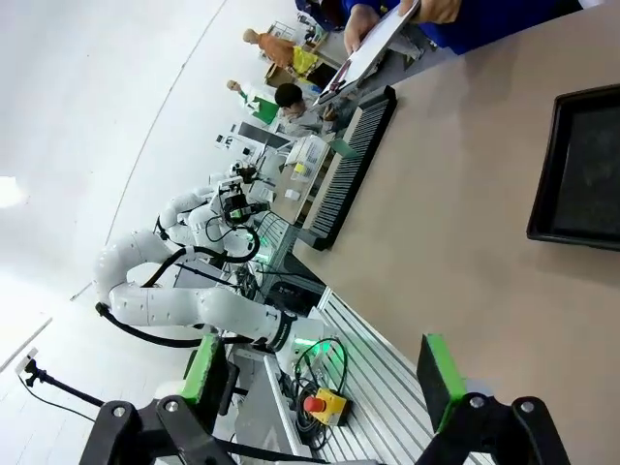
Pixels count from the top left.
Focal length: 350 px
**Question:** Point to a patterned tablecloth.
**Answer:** patterned tablecloth not visible

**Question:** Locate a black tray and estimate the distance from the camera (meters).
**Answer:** (578, 166), 0.3 metres

